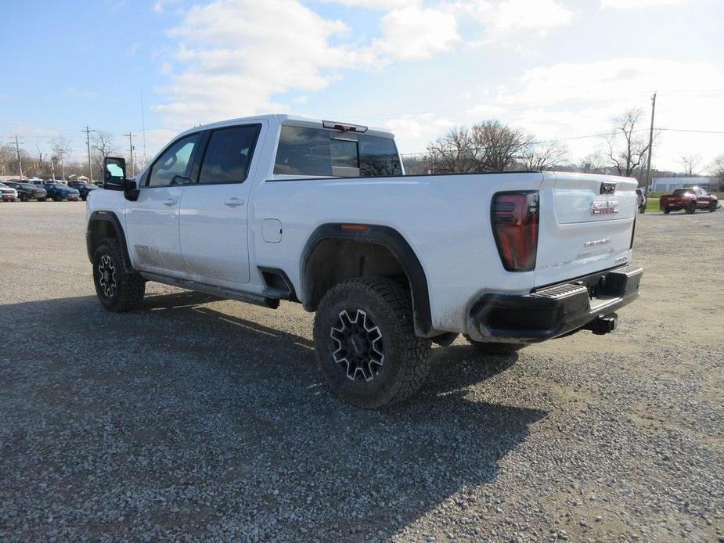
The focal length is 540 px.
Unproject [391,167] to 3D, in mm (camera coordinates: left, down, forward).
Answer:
(-323, -1136, 5844)

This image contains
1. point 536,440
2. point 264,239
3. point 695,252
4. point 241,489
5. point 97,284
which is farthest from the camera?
point 695,252

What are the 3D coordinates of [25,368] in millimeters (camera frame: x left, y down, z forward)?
(2860, 821, 4566)

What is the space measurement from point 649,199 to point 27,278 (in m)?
68.6

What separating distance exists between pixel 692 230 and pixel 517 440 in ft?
66.9

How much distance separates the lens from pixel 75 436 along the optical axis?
334 cm

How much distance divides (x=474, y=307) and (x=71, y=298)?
6.43m

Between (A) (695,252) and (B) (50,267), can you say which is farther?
(A) (695,252)

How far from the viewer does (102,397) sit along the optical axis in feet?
13.0

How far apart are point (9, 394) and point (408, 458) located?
302 centimetres

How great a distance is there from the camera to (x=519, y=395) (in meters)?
4.09

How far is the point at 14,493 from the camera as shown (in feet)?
8.96

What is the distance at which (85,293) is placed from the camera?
789cm

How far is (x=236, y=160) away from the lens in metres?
4.84

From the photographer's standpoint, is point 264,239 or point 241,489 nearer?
point 241,489

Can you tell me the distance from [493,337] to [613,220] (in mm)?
1410

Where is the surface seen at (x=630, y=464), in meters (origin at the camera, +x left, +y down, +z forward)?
(-1.53, 1.10, 3.07)

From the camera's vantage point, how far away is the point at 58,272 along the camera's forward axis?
31.7ft

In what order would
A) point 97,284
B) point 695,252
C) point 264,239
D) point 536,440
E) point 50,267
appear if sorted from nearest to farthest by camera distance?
point 536,440, point 264,239, point 97,284, point 50,267, point 695,252

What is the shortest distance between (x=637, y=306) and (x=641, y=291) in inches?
46.5

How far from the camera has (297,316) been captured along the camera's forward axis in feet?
21.2

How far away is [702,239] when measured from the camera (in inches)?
634

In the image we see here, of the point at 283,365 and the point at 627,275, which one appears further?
the point at 283,365
